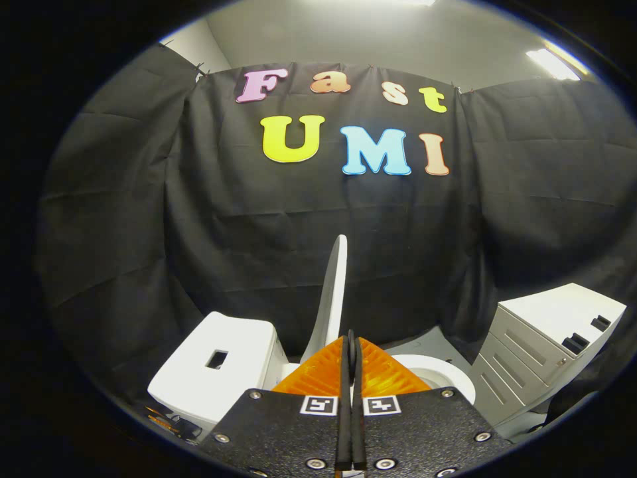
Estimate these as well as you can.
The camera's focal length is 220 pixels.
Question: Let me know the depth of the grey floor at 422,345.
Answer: Its depth is about 105.3 centimeters.

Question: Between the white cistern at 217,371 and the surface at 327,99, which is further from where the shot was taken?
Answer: That would be the surface at 327,99.

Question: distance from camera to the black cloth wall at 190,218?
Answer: Looks like 89.1 centimeters.

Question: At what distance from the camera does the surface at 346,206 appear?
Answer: It's about 101.4 centimeters away.

